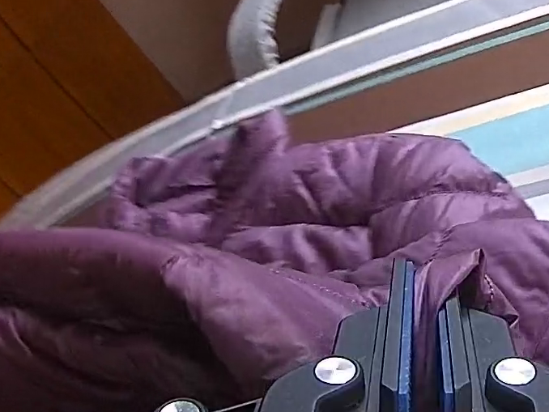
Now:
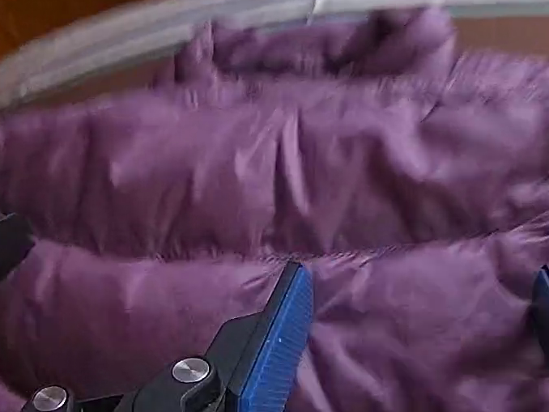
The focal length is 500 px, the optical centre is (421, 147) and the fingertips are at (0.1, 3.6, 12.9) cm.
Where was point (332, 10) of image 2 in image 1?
[227, 123]
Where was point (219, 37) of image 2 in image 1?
[140, 173]
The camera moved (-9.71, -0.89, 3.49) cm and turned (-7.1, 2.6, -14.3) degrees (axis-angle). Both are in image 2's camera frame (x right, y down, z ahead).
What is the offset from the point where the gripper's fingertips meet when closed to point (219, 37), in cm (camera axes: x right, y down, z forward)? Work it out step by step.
In image 1: (140, 173)
Lens distortion: too large to triangulate
Depth ≈ 28.2 cm
Right of the camera ≈ -12.3 cm
Down from the camera ≈ -6.7 cm
Offset = (right, down, depth) − fingertips = (-12.3, -6.7, 28.2) − (0.1, 3.6, 12.9) = (-12.4, -10.3, 15.3) cm
Between the fingers? no
